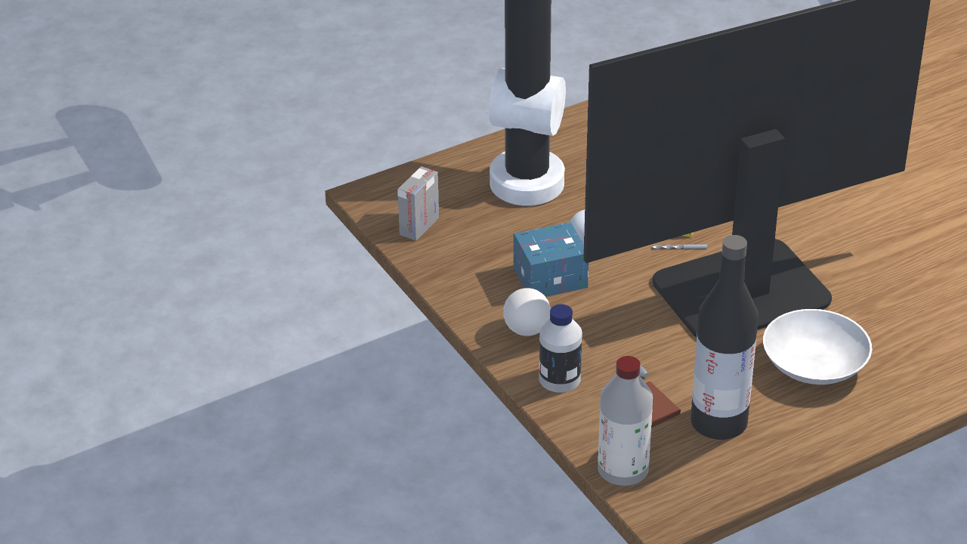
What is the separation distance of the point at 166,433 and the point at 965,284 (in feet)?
5.004

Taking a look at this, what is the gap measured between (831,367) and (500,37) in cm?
214.1

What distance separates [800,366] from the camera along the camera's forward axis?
2.759m

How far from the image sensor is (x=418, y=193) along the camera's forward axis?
294.8 cm

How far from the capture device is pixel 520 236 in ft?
9.483

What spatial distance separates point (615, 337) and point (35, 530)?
4.050 ft

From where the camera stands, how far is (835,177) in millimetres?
2828

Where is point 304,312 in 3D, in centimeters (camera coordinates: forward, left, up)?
(395.3, 35.3, -8.0)

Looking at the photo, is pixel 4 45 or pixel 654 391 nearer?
pixel 654 391

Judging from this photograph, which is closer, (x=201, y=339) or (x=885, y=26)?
(x=885, y=26)

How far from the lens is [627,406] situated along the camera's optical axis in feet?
8.225

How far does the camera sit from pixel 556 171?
306.7 centimetres

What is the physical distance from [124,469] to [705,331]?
1435mm

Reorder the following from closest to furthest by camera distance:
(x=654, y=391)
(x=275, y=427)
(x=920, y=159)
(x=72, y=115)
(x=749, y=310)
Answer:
(x=749, y=310), (x=654, y=391), (x=920, y=159), (x=275, y=427), (x=72, y=115)

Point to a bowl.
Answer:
(817, 346)

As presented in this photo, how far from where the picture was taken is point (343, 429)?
3.690 m

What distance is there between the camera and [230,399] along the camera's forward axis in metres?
3.757

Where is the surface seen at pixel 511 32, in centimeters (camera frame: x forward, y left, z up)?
(289.8, -4.0, 34.6)
